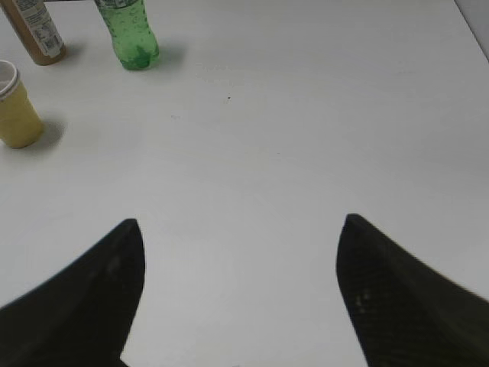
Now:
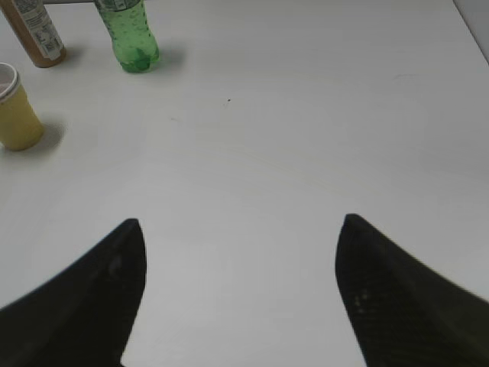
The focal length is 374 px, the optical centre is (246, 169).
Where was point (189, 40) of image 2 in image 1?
[189, 37]
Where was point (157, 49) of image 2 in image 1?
[156, 46]
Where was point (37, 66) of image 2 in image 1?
[37, 63]
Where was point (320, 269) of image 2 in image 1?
[320, 266]
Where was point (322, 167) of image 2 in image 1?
[322, 165]
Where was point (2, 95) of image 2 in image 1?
[2, 92]
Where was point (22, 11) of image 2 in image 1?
[22, 9]
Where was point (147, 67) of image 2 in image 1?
[147, 65]
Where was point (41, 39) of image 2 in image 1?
[41, 36]
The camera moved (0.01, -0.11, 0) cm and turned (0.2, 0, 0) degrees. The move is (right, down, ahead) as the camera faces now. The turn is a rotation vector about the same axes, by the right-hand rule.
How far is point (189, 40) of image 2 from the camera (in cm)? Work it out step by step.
Match in image 1: (189, 37)
Lens distortion: small
Corrected for the turn = (189, 37) rotated by (-0.2, 0, 0) degrees = (189, 38)
Disparity in y = 38 − 40 = -2 px, too small to triangulate
Depth by eye ≈ 56.7 cm
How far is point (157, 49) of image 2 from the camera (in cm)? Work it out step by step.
Match in image 1: (156, 46)
Lens distortion: small
Corrected for the turn = (156, 46) rotated by (-0.2, 0, 0) degrees = (156, 47)
Disparity in y = 47 − 49 = -2 px, too small to triangulate
Depth by eye ≈ 53.3 cm
